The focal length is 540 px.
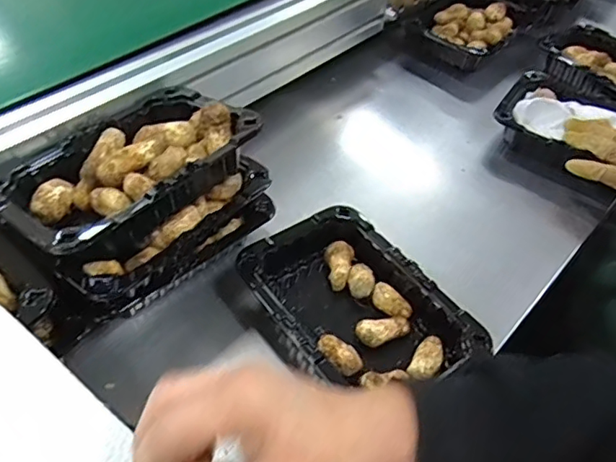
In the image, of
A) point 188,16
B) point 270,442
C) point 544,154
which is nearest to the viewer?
point 270,442

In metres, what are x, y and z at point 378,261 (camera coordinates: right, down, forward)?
(0.062, 0.027, 0.474)

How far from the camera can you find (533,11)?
804mm

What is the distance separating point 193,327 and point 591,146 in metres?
0.446

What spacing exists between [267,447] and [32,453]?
16.2 cm

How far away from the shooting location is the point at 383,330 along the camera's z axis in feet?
1.410

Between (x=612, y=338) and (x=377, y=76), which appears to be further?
(x=377, y=76)

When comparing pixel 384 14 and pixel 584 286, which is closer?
pixel 584 286

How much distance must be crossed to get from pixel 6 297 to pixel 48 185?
8.7cm

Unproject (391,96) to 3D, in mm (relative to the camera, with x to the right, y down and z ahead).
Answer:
(106, -172, 689)

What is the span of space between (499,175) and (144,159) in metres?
0.392

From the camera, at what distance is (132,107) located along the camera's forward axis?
0.468m

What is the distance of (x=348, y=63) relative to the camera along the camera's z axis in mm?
720

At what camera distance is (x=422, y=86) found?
0.698 meters

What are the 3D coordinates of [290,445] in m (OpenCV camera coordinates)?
(-0.008, 0.096, 0.243)

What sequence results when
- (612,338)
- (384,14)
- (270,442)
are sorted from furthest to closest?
(384,14) → (612,338) → (270,442)

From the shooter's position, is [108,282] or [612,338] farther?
[612,338]

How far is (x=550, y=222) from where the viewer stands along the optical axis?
0.560 m

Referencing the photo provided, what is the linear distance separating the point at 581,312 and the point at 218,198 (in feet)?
1.247

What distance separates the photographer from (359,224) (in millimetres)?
482

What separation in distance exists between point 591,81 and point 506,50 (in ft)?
0.374

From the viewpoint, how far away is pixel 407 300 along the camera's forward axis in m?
0.455

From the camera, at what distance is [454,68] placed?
0.730 m
